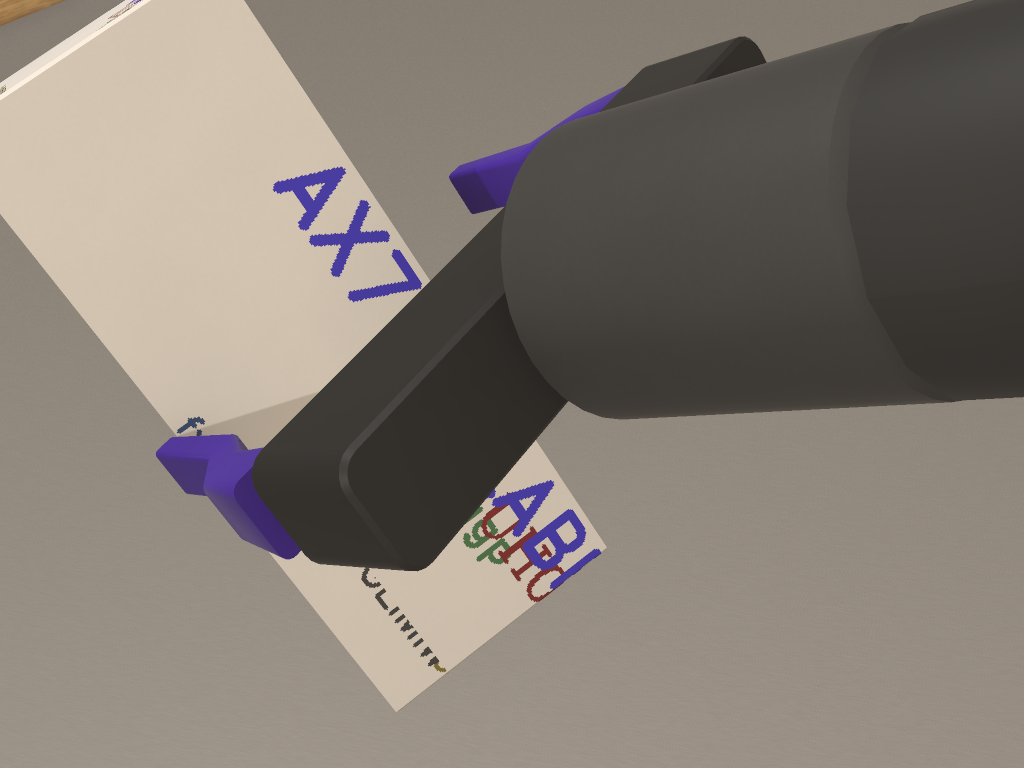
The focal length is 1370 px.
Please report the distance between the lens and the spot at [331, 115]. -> 8.2 feet
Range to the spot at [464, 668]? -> 4.8 feet
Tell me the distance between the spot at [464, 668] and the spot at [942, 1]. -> 6.7 feet
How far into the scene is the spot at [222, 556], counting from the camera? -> 5.3 feet
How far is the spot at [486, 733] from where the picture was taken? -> 4.6 feet
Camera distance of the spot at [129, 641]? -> 4.9 feet
